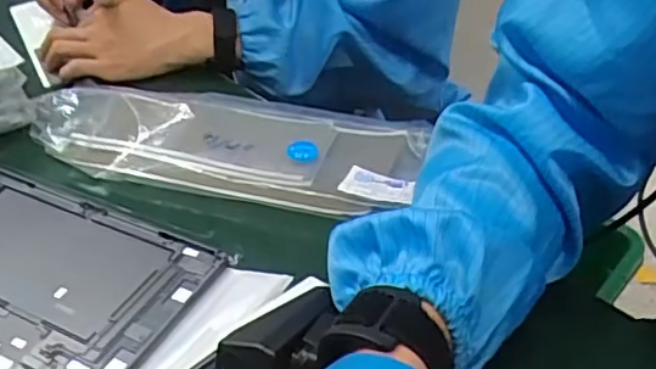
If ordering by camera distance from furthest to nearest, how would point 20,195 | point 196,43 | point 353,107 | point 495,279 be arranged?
1. point 353,107
2. point 196,43
3. point 20,195
4. point 495,279

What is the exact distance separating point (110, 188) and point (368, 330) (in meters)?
0.361

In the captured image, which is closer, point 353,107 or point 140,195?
point 140,195

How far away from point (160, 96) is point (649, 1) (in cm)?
43.0

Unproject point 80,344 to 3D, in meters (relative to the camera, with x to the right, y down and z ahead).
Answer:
(-0.162, 0.104, 0.434)

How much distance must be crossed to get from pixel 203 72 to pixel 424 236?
0.417 m

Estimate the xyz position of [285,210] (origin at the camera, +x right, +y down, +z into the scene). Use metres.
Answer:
(-0.034, 0.021, 0.540)

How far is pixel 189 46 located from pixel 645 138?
445 millimetres

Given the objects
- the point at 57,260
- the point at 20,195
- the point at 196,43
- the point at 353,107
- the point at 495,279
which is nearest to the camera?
the point at 495,279

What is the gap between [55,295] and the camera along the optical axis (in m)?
0.468

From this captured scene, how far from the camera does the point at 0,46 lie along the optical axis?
59.9 cm

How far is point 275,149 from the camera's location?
570 mm

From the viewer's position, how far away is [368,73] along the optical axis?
713mm

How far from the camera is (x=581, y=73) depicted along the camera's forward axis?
0.350 metres

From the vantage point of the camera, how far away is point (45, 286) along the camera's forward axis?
18.66 inches

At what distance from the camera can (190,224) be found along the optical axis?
56.2 cm

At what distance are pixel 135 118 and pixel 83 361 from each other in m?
0.239

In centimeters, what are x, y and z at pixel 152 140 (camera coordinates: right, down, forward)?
(-15.2, -3.8, 58.7)

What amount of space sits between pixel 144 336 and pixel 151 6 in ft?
1.223

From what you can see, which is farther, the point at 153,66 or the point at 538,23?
the point at 153,66

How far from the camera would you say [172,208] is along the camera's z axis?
0.564 metres

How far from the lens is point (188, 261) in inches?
19.38
